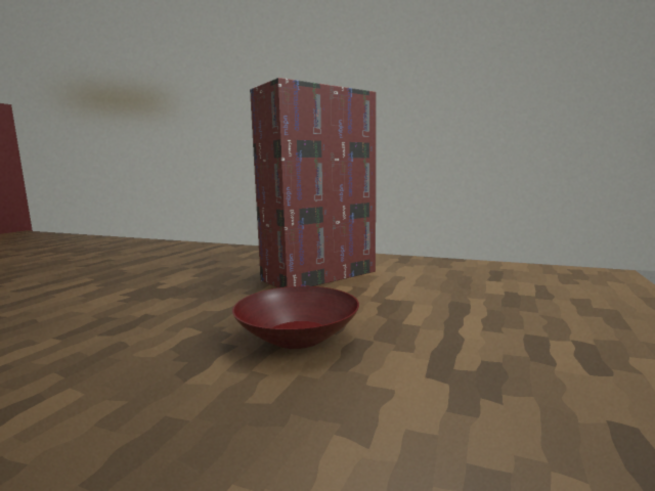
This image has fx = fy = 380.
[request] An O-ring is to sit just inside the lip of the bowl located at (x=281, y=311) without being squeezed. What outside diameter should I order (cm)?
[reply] Approximately 8.7 cm.
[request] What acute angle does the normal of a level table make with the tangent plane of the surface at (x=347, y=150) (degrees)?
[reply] Approximately 0°.
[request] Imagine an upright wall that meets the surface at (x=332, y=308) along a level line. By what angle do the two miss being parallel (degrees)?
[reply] Approximately 47°.
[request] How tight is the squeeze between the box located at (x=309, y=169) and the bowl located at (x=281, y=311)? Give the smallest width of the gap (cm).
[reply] Approximately 6.2 cm.
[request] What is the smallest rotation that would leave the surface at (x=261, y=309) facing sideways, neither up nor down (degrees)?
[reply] Approximately 45°.
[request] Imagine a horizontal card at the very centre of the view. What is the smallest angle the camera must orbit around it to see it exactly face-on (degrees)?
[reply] Approximately 79°.
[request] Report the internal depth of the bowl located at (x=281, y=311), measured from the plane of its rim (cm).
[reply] Approximately 2.2 cm.
